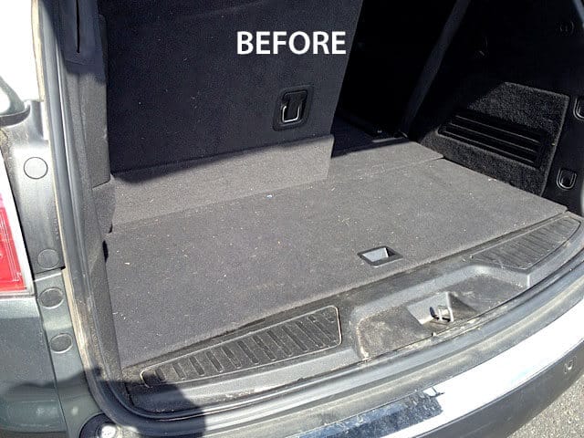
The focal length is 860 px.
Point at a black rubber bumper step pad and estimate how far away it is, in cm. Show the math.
Position in the image: (252, 349)
Edges: (142, 379), (339, 324)
Apparent size = √((339 - 142)² + (379 - 324)²) = 205 px
Real size ≈ 36.0 cm
Depth = focal length · real size / apparent size = 860 · 36.0 / 205 = 151.0 cm
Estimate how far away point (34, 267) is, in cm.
120.6
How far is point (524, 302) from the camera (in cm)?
164.9
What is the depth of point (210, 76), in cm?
187.5
